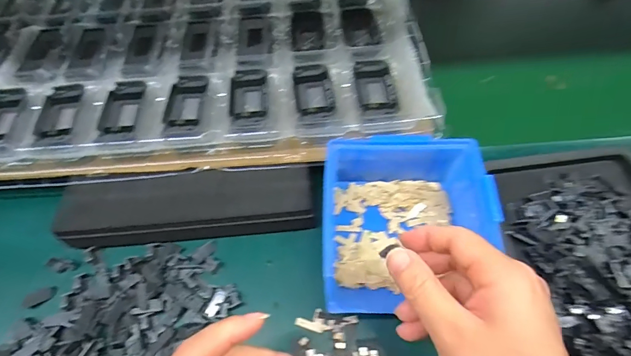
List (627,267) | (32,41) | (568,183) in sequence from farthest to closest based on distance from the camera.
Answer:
(32,41)
(568,183)
(627,267)

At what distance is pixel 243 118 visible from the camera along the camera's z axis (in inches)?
12.91

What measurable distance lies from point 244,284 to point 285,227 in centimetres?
5.9

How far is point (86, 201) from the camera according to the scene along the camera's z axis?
321 millimetres

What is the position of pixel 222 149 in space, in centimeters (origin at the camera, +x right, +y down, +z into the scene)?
(-8.1, -2.5, 31.5)

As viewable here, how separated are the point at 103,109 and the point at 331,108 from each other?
0.212 metres

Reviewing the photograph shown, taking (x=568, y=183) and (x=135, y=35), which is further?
(x=135, y=35)

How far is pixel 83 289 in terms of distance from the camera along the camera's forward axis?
307mm

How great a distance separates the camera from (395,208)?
13.08 inches

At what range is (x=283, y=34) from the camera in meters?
0.388

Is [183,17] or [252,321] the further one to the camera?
[183,17]

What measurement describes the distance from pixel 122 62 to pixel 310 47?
7.60 inches

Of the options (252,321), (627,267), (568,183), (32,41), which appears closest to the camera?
(252,321)

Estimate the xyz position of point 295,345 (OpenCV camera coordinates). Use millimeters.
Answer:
(-16, 131, 286)

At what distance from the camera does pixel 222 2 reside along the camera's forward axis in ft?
1.378

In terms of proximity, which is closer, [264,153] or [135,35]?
[264,153]

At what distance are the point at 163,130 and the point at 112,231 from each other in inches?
3.74

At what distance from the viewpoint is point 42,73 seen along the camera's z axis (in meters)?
0.356

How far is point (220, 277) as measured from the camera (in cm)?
31.1

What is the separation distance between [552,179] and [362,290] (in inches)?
8.07

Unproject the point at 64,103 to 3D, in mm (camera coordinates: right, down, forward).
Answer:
(-242, -72, 350)

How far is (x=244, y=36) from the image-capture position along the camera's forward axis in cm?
38.9

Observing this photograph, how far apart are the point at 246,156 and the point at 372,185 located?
0.121 meters
